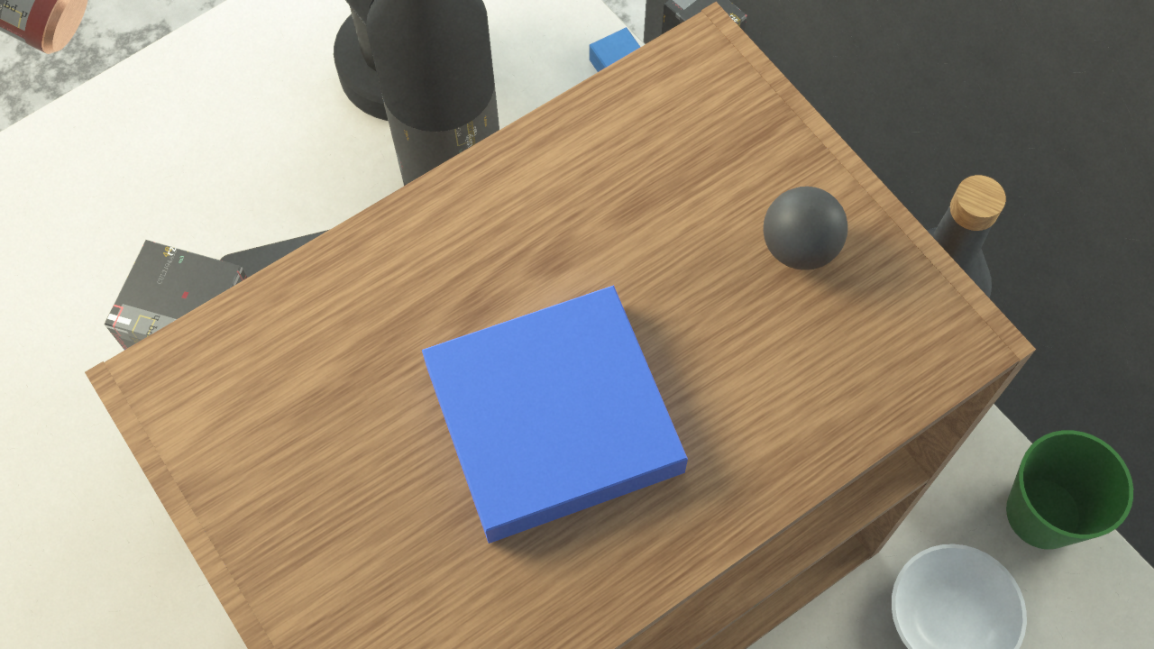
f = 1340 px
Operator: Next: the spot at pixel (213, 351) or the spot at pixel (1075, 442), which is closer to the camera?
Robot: Closer: the spot at pixel (213, 351)
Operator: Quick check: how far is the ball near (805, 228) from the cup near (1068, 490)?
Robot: Around 51.0 cm, point to point.
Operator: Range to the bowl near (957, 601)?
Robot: Its depth is about 101.9 cm.
